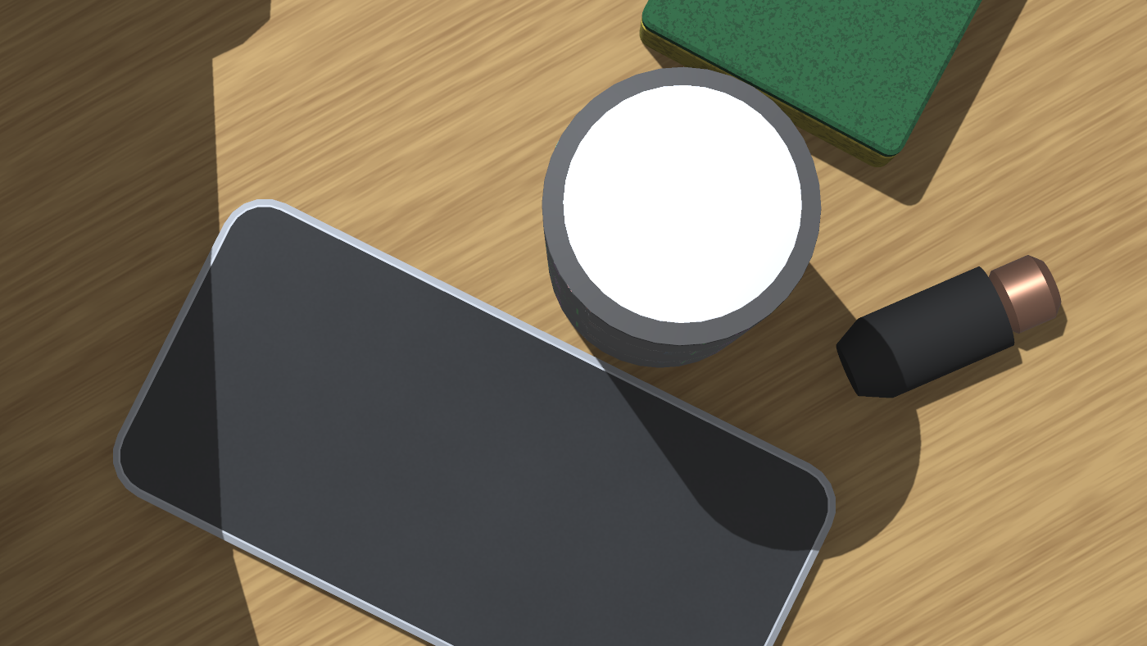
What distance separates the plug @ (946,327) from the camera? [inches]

24.9 inches

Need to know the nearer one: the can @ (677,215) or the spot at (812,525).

The can @ (677,215)

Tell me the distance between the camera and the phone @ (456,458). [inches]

25.3 inches

